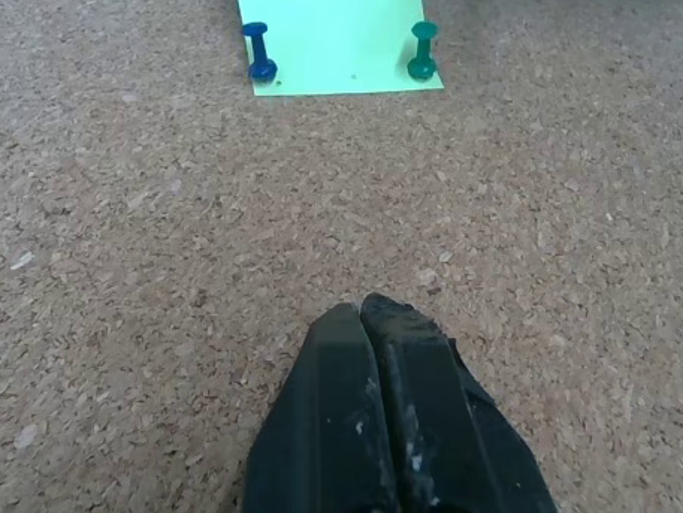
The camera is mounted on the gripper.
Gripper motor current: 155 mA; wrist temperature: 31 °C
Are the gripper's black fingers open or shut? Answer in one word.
Shut
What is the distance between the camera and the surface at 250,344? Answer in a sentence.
The surface at 250,344 is at a depth of 104mm.
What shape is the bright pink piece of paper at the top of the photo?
The paper is pale green, not pink.
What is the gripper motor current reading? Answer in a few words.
155 mA
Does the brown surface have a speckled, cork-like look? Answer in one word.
Yes
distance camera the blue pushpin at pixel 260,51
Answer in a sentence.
The blue pushpin at pixel 260,51 is at a depth of 152mm.
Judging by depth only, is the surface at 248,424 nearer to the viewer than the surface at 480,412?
nope
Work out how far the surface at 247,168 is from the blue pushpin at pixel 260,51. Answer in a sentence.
The surface at 247,168 and the blue pushpin at pixel 260,51 sit about 37mm from each other.
